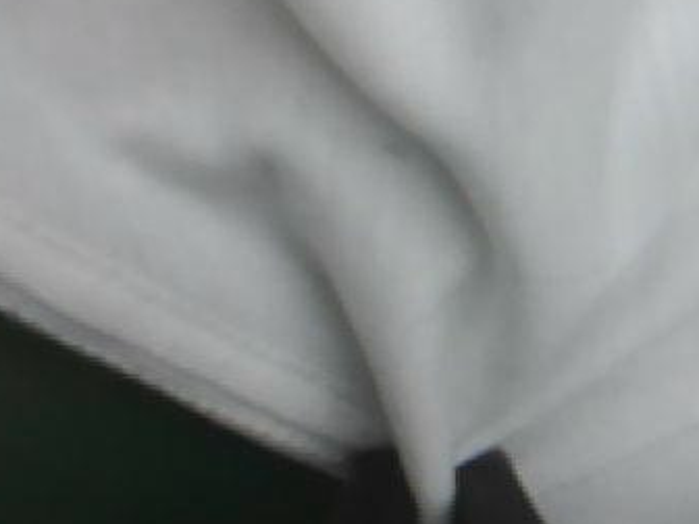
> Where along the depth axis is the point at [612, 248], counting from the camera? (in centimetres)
Approximately 11.1 cm.
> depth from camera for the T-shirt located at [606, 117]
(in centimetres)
Approximately 10.8 cm.
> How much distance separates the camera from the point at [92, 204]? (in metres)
Approximately 0.104 m.
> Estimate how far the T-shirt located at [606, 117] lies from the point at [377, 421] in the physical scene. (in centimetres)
Approximately 4.2 cm.
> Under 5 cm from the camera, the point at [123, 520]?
No.
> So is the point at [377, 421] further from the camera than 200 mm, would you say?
No.
